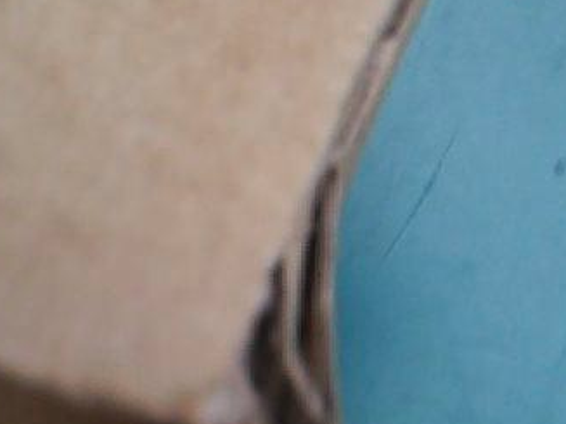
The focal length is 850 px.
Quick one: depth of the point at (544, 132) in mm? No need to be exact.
248 millimetres.

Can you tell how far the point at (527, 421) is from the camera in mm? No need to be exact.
251 millimetres.

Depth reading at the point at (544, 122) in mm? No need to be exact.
248 millimetres.

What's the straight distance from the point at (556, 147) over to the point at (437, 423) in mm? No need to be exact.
85 millimetres.

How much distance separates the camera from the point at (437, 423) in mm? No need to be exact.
250 millimetres.

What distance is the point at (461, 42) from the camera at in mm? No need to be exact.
246 millimetres.

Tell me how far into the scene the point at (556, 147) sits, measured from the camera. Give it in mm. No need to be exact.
248 millimetres.

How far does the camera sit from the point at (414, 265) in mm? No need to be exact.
248 millimetres.

